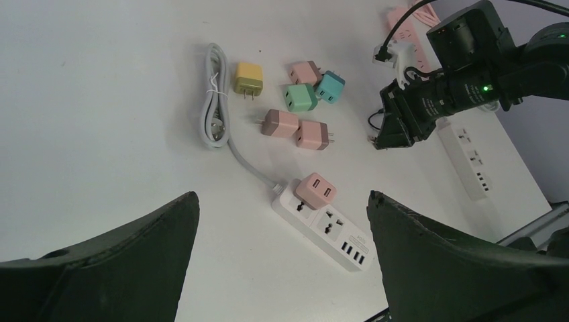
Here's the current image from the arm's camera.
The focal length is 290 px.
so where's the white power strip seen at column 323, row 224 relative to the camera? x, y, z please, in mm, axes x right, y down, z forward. (51, 85, 394)
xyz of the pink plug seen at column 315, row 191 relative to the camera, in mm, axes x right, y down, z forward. (36, 36, 355)
